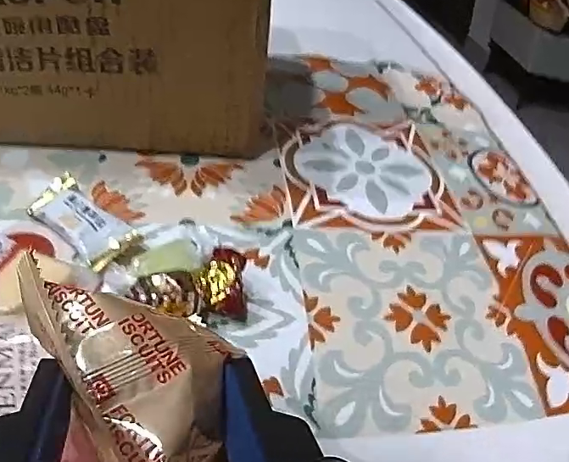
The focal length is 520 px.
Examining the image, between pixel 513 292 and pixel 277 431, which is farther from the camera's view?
pixel 513 292

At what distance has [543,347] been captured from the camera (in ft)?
0.651

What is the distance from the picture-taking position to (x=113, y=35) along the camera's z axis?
0.207 metres

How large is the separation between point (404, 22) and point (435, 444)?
417 mm

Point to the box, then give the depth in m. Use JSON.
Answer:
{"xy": [52, 13], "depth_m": 0.197}

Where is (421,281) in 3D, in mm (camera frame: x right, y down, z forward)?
(59, 21, 216)

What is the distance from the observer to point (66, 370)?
102 mm

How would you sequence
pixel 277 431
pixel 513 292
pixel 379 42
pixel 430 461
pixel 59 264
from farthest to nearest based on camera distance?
pixel 379 42
pixel 513 292
pixel 59 264
pixel 430 461
pixel 277 431

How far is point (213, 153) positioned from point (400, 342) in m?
0.130

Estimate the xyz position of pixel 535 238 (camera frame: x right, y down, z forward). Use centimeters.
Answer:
(13.2, 0.4, 25.1)

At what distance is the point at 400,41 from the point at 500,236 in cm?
24.3

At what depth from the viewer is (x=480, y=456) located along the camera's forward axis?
16.0 cm

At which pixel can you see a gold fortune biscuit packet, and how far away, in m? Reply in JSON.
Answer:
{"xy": [125, 378], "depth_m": 0.107}

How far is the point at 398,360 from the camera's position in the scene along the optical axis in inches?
7.27

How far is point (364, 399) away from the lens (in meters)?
0.171

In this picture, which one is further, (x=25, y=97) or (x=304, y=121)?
(x=304, y=121)

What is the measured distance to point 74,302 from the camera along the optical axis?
11.4 centimetres

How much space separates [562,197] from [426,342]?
0.505 feet

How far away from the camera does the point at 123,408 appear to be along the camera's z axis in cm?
10.3
